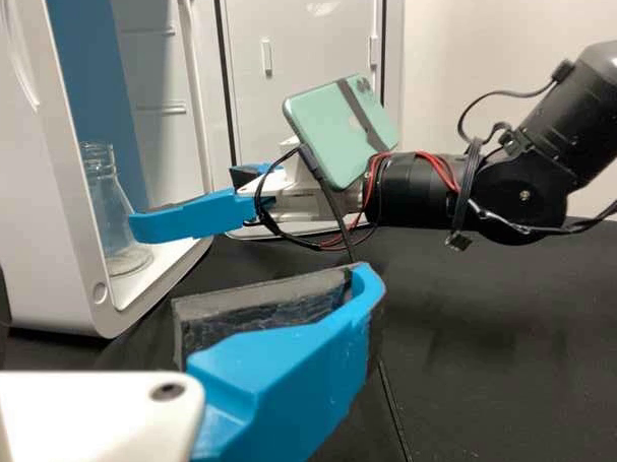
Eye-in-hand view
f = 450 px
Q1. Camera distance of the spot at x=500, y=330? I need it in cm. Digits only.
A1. 42.4

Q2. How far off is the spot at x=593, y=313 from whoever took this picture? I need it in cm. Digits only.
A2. 44.5

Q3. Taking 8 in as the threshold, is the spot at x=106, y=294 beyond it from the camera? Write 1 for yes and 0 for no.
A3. 1

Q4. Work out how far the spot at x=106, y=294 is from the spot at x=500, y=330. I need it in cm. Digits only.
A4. 36.0

